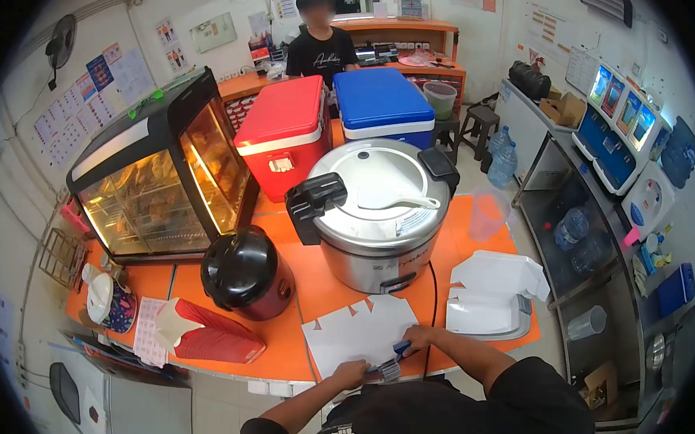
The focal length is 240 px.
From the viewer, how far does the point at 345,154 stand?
66.0 cm

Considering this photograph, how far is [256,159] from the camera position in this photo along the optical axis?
84.3cm

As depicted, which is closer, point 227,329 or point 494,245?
point 227,329

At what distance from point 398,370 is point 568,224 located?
1.68 metres

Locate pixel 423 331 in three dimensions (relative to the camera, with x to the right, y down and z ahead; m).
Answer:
(0.210, 0.314, 0.591)

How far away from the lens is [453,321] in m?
0.68

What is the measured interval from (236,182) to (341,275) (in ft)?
1.96

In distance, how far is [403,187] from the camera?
1.832ft

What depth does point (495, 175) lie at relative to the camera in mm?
1946

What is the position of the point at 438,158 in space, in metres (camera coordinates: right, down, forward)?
(0.244, -0.156, 0.604)

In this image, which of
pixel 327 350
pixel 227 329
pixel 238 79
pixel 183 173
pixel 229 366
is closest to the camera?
pixel 227 329

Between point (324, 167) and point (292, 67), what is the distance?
1063 millimetres

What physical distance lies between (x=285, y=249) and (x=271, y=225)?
0.443ft

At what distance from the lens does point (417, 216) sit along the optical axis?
523 millimetres

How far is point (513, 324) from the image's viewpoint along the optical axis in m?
0.57

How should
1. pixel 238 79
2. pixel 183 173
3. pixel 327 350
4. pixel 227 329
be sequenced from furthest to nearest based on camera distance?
pixel 238 79
pixel 327 350
pixel 183 173
pixel 227 329

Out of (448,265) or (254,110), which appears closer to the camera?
(448,265)

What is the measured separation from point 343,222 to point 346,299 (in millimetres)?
485

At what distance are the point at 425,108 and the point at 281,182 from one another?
0.61m

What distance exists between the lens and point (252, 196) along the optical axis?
105.4 cm

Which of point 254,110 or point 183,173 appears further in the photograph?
point 254,110

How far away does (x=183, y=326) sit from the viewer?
349 millimetres

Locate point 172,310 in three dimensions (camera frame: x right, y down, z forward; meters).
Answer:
(-0.346, 0.183, 0.361)
